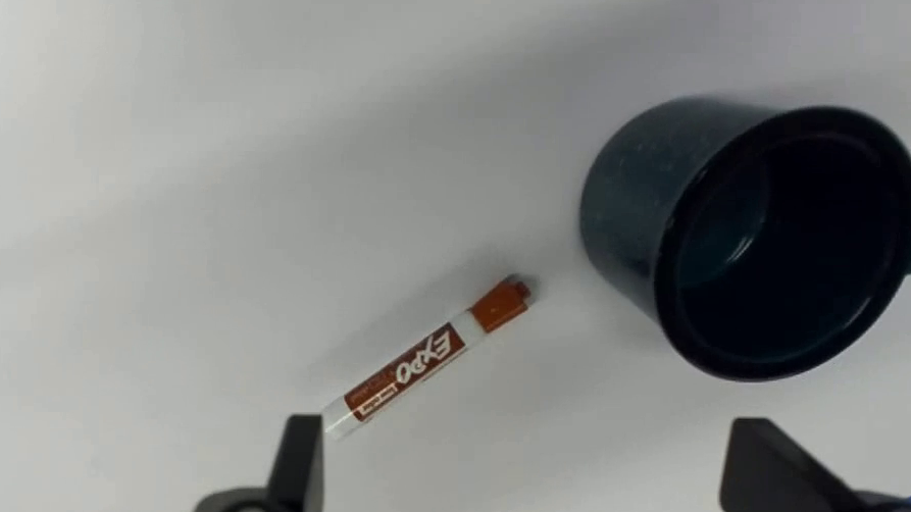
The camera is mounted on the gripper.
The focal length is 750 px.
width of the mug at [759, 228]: 125 mm
